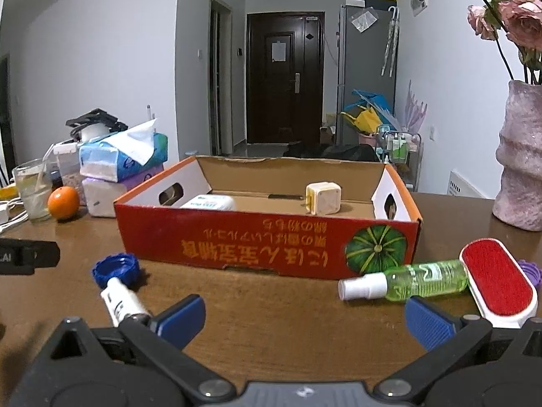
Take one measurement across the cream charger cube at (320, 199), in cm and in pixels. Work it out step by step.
True size ≈ 5.4 cm
Endpoints: (304, 199), (341, 199)
Size in the image = 341 − 304 = 37 px
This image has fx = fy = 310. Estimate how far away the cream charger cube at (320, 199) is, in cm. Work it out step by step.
Distance from the camera = focal length × true size ÷ size in the image = 310 × 5.4 ÷ 37 = 45.2 cm
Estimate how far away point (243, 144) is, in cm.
457.3
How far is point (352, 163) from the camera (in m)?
0.477
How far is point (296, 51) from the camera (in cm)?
405.5
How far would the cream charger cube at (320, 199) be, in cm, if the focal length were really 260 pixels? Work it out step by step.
Distance from the camera = focal length × true size ÷ size in the image = 260 × 5.4 ÷ 37 = 37.9 cm
